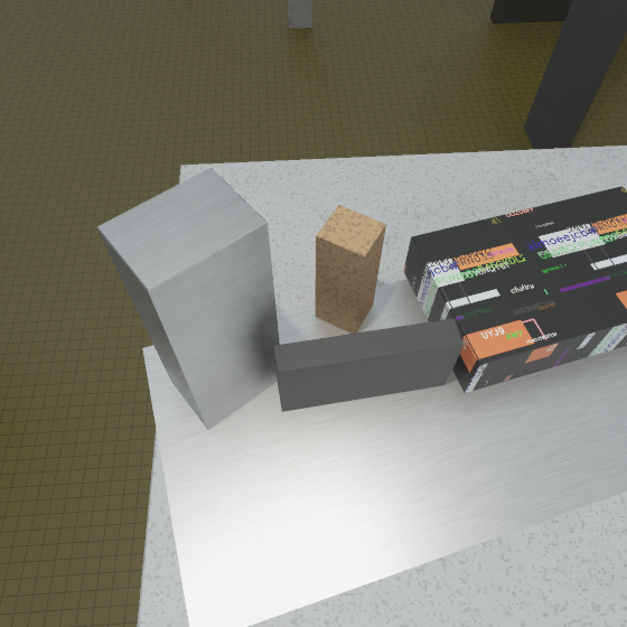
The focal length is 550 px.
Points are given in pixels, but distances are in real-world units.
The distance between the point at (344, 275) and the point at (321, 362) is 7.9 cm.
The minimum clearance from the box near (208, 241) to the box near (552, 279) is 15.0 cm.
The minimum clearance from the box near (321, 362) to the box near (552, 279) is 1.0 cm.
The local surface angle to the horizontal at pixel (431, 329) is 0°.
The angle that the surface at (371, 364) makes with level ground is 89°.
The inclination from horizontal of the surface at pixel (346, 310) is 90°.
